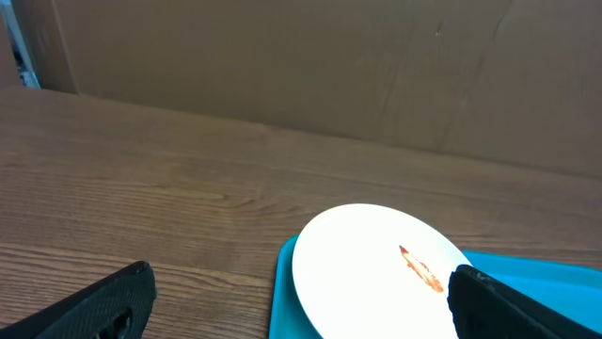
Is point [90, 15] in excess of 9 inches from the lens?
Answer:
Yes.
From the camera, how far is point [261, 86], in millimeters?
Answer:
About 577 millimeters.
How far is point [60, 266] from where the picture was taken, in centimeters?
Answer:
About 27.5 centimeters.
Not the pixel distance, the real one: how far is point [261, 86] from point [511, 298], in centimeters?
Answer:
About 55.4 centimeters.
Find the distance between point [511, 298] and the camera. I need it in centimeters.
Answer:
About 7.1 centimeters.
